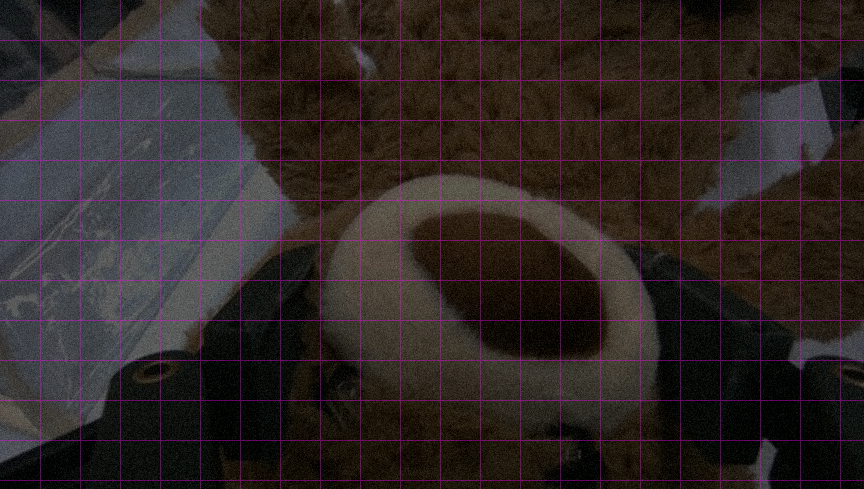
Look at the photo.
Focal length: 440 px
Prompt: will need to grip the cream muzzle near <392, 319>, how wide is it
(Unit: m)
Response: 0.061 m

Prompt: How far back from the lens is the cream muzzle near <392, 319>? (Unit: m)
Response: 0.078 m

